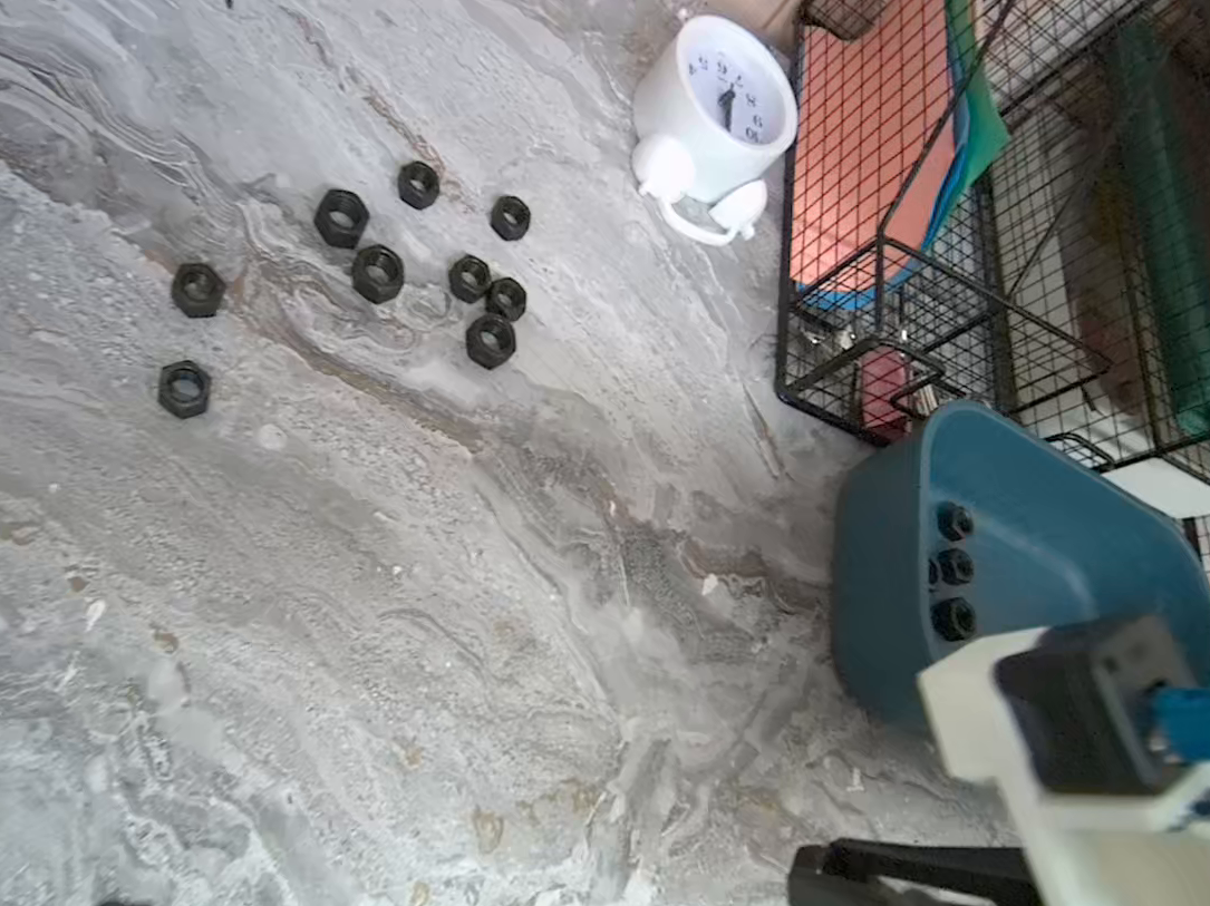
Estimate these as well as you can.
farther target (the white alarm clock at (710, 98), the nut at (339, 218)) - the white alarm clock
